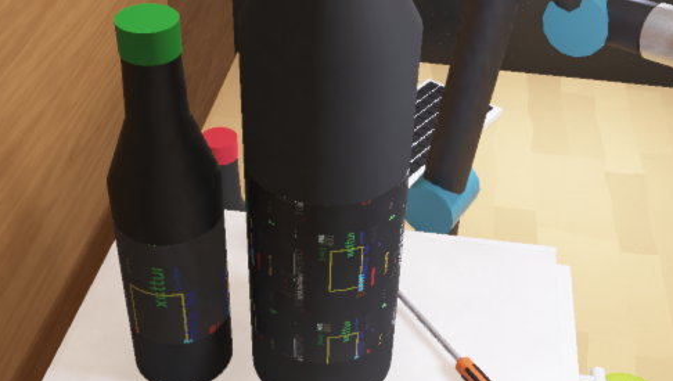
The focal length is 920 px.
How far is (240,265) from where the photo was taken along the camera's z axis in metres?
0.643

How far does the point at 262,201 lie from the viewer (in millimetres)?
467

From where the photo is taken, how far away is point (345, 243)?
46.7 centimetres

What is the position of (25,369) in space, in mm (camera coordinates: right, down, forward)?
(-362, 208, 1086)

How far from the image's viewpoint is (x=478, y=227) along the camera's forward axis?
1136mm

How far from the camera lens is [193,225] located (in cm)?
48.3

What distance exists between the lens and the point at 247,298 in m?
0.617

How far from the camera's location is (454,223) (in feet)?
3.175

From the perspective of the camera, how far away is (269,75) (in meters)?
0.417

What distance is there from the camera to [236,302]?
61.4cm
